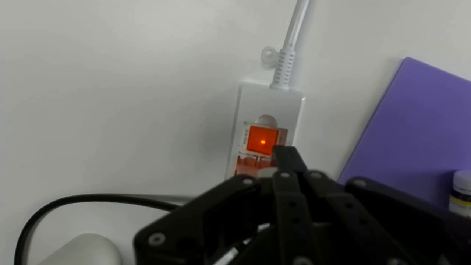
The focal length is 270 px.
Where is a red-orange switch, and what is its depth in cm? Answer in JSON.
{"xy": [262, 135], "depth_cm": 20.2}
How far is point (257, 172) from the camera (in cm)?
20.3
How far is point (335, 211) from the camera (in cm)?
9.5
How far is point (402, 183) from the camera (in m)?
0.24
